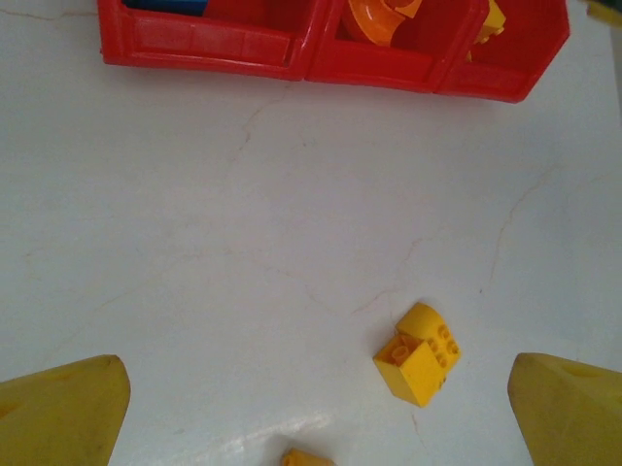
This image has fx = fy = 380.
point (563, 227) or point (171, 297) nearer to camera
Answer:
Point (171, 297)
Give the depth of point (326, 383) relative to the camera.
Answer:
274 mm
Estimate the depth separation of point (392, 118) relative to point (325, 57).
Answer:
78 mm
